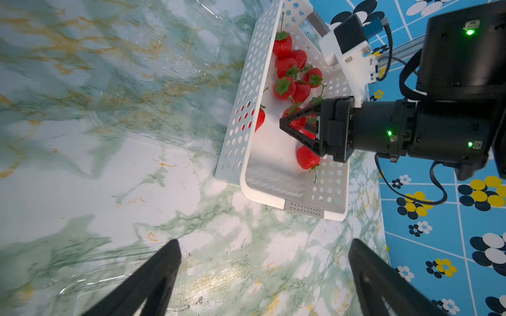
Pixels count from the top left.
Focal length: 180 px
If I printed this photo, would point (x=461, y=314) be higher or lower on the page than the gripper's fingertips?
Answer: In the photo, point (x=461, y=314) appears lower than the gripper's fingertips.
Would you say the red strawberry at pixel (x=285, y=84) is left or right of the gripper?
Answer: Easy: right.
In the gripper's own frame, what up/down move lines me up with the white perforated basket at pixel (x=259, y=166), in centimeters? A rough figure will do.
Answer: It's 6 cm down.
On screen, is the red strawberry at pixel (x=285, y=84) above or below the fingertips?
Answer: The red strawberry at pixel (x=285, y=84) appears above the fingertips in the picture.
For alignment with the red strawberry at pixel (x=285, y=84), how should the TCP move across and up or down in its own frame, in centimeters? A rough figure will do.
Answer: Move 4 cm right and 4 cm up.
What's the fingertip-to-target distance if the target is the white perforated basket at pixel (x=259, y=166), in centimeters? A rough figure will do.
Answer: Around 19 cm, I'd say.
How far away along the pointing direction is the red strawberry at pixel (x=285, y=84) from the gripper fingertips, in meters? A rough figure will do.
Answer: 0.25 m more.
